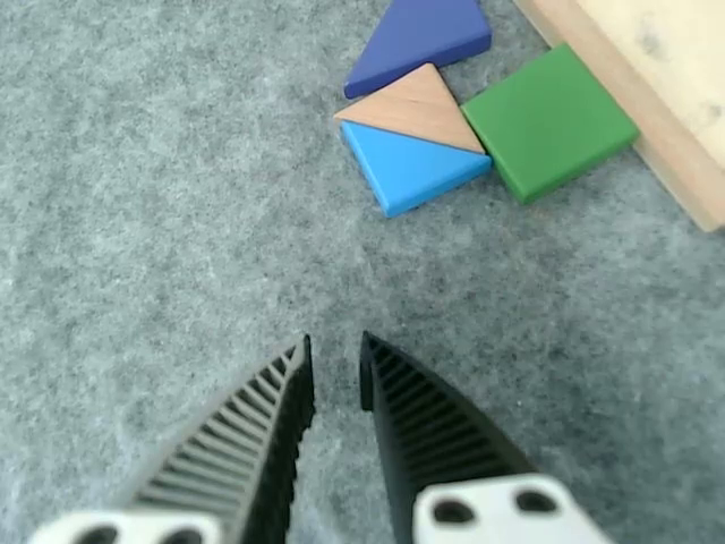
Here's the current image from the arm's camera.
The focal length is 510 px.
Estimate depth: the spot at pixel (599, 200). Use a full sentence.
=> The camera sees the spot at pixel (599, 200) at a depth of 14.8cm.
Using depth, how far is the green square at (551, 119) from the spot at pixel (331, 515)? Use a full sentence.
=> The green square at (551, 119) and the spot at pixel (331, 515) are 12.7cm apart.
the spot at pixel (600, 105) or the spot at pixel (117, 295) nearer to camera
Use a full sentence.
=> When the spot at pixel (600, 105) and the spot at pixel (117, 295) are compared by distance to the camera, the closer is the spot at pixel (600, 105).
